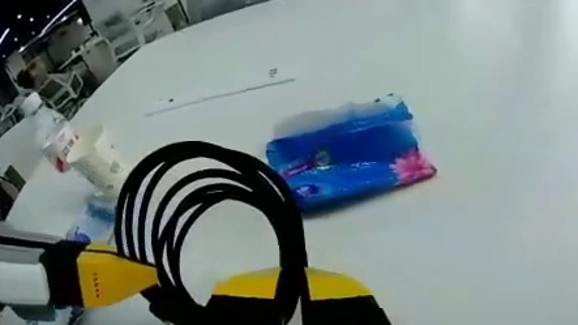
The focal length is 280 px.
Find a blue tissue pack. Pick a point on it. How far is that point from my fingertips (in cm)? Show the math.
Where the fingertips would meet: at (311, 259), depth ≈ 12.8 cm
Blue tissue pack: at (346, 153), depth ≈ 24.2 cm
Ahead = object depth − fingertip depth = 24.2 − 12.8 = 11.4 cm
Right of the fingertips ≈ 4.0 cm
Down from the fingertips ≈ -5.0 cm
Total distance = √(ahead² + right² + down²) = √(11.4² + 4.0² + (-5.0)²) = 13.1 cm
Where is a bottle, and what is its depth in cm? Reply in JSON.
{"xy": [56, 137], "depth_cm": 27.5}
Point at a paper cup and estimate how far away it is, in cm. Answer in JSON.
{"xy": [94, 157], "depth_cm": 27.9}
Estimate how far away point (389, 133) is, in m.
0.23
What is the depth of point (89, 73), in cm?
336.1
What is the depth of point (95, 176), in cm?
29.2
